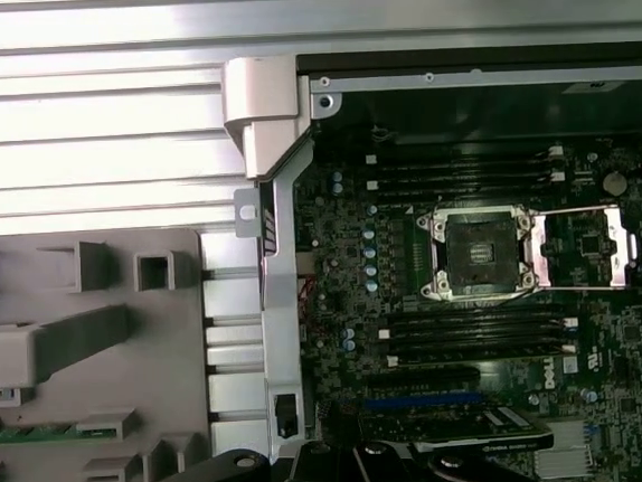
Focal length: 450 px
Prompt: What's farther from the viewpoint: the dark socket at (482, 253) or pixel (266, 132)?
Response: The dark socket at (482, 253)

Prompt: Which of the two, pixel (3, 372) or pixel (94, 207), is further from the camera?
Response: Pixel (94, 207)

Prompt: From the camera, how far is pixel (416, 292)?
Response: About 357 mm

